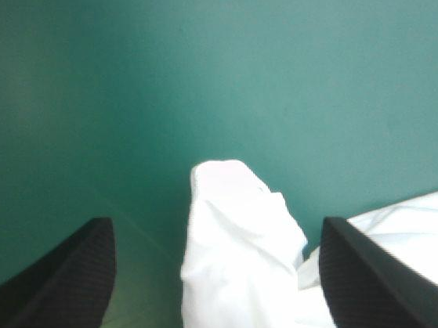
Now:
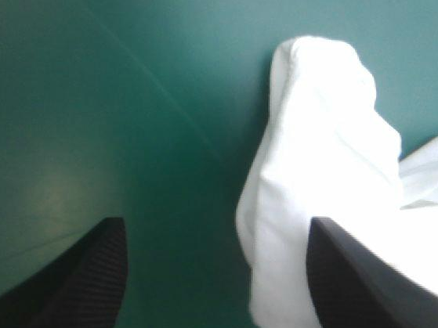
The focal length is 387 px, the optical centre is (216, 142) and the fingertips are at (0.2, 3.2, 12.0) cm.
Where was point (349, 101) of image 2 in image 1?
[247, 206]
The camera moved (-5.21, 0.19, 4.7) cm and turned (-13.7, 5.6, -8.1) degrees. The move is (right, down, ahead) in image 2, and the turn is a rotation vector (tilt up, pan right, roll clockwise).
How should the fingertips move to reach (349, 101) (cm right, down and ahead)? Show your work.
Match in image 1: (247, 206)
Lens distortion: small
Corrected for the turn = (247, 206) rotated by (13.7, -5.6, 8.1) degrees = (206, 114)
Shift in x = 206 - 349 = -143 px
Pixels from centre = 206 - 216 = -10 px
Depth = (focal length * move right - pixels from centre * move ahead) / shift = (387 * (-5.21) - (-10) * 4.7) / (-143) = (-2016.27 - (-47)) / (-143) = -1969.27 / (-143) = 13.8 cm
Right of the camera = (x - centre x) * depth / focal length = (349 - 216) * 13.8 / 387 = 4.7 cm
Down from the camera = (y - centre y) * depth / focal length = (101 - 142) * 13.8 / 387 = -1.5 cm
From the fingertips = (right, down, depth) - fingertips = (4.7, -1.5, 13.8) - (0.2, 3.2, 12.0) = (4.5, -4.7, 1.8) cm
Is that point where the fingertips would close? no
